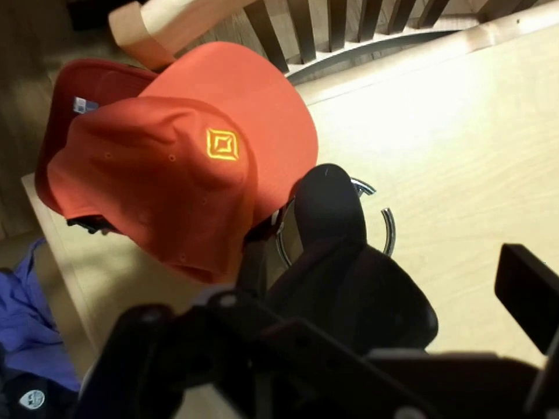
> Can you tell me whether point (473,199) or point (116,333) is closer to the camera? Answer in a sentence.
Point (116,333) is closest.
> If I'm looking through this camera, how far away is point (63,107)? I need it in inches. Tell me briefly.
Depth: 18.2 in.
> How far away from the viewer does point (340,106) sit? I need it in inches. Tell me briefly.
17.9 in from the camera.
